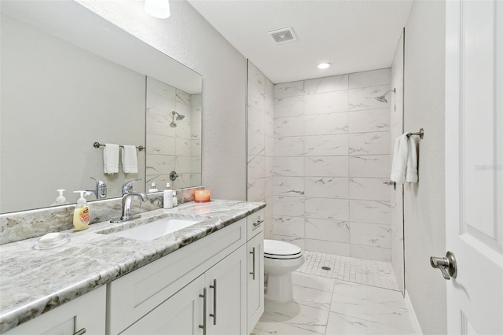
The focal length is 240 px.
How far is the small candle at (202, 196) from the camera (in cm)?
180.1
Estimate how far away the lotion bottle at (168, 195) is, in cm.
153.9
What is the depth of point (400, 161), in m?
1.666
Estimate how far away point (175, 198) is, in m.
1.606
